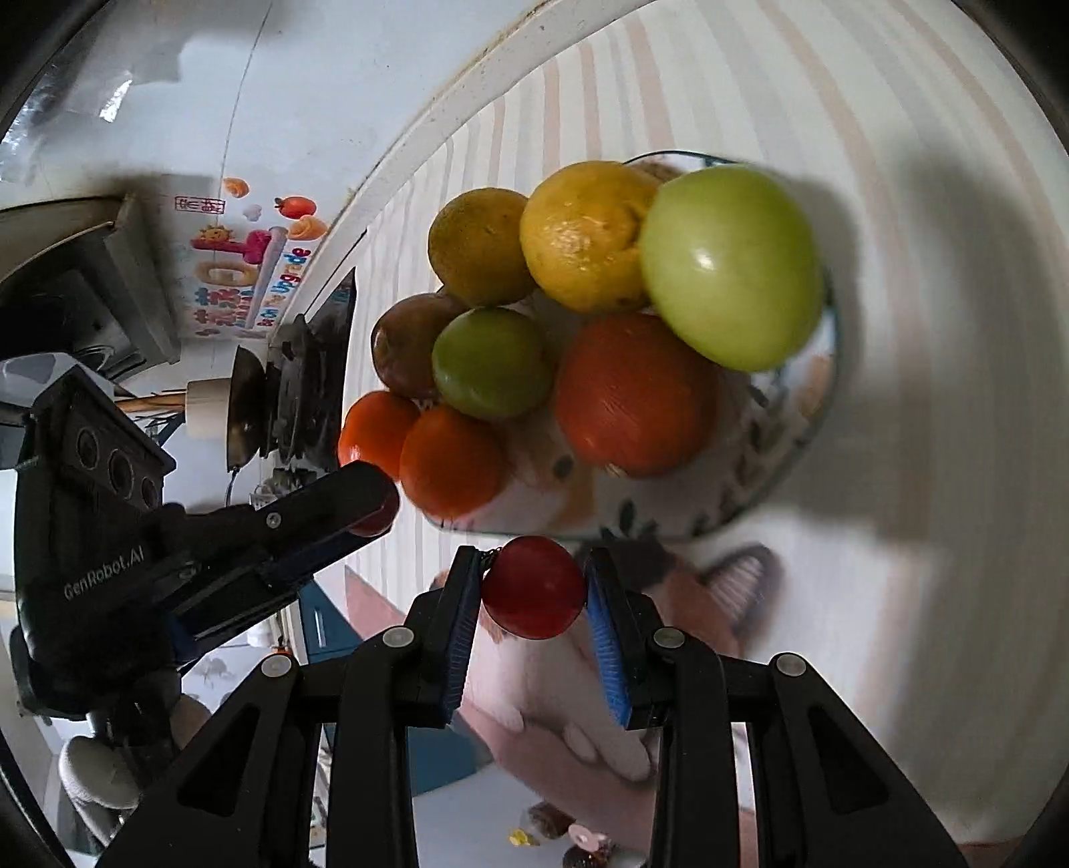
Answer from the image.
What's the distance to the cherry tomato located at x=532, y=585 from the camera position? 116 millimeters
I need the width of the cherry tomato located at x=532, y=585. 31 millimeters
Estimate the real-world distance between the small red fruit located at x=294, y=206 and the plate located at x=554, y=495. 542 millimeters
